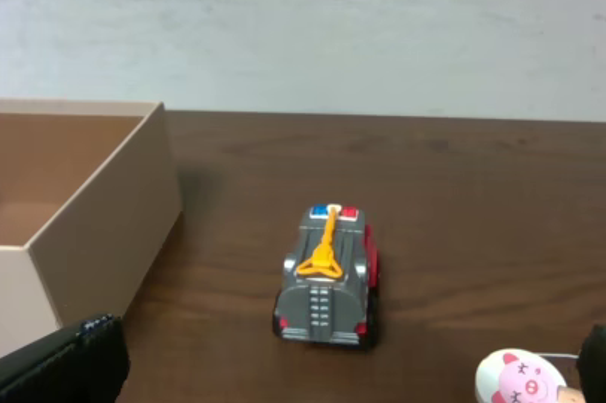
Prompt: Test item: indicate whether the toy fire truck is located left or right of the gripper.
Response: left

Prompt: How much reach is still needed along the approach axis to get level with the toy fire truck? Measure in centimeters.
Response: 15.3

